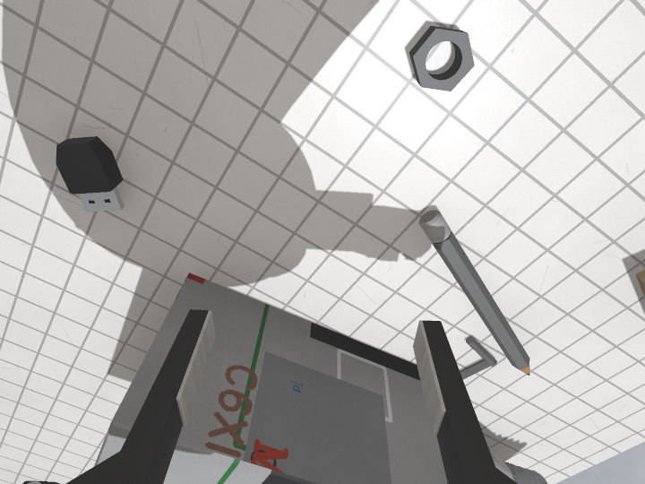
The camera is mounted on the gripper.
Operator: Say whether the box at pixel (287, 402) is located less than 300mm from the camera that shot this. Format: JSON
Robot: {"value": true}
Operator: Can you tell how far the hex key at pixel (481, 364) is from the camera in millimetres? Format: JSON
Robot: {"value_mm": 196}
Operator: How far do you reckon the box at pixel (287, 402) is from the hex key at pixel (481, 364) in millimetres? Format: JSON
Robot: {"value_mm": 103}
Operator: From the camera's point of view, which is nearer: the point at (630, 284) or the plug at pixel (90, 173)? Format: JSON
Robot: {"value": "plug at pixel (90, 173)"}
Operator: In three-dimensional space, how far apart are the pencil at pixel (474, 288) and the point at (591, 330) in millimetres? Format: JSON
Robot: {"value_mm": 70}
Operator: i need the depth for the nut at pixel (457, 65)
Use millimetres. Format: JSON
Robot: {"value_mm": 121}
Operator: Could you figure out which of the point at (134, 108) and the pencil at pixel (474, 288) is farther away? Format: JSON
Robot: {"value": "pencil at pixel (474, 288)"}
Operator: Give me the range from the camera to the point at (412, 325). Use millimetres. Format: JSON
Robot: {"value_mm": 188}
